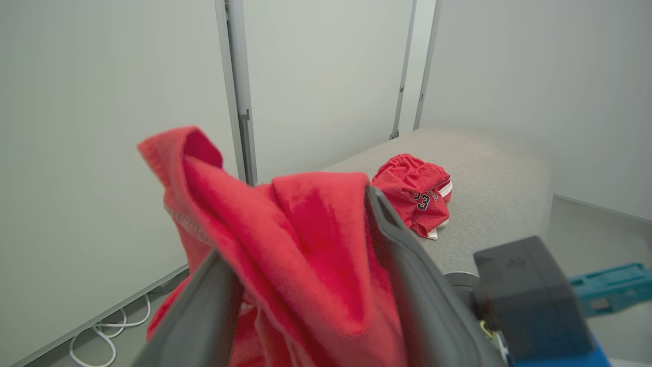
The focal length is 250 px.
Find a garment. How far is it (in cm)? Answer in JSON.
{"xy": [413, 181], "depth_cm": 44.5}
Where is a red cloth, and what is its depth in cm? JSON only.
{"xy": [277, 256], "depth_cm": 7.1}
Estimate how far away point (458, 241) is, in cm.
44.7
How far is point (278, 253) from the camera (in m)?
0.071
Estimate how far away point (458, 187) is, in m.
0.606
